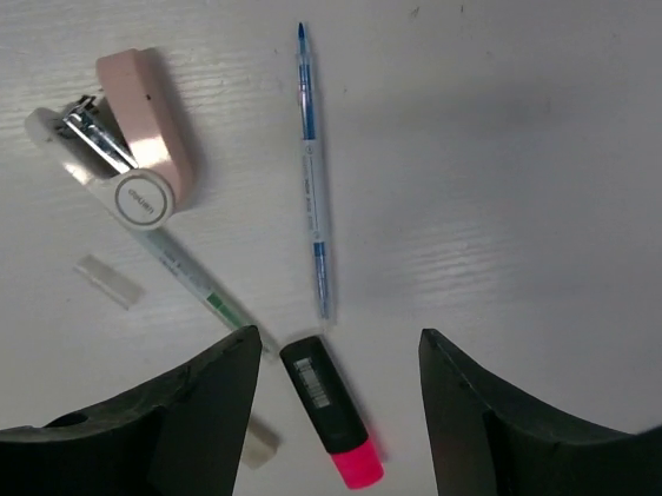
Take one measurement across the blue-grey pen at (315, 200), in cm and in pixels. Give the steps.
Real span ≈ 14.2 cm
Edges: (299, 24), (327, 322)
Apparent span = √((327 − 299)² + (322 − 24)²) = 299 px
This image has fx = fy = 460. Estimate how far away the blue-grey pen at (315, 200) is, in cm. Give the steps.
Distance = focal length × real span ÷ apparent span = 460 × 14.2 ÷ 299 = 21.8 cm
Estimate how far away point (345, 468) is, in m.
0.277
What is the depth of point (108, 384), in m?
0.260
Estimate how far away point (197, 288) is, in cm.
23.2
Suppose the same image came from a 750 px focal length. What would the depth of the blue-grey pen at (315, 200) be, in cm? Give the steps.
Distance = focal length × real span ÷ apparent span = 750 × 14.2 ÷ 299 = 35.6 cm
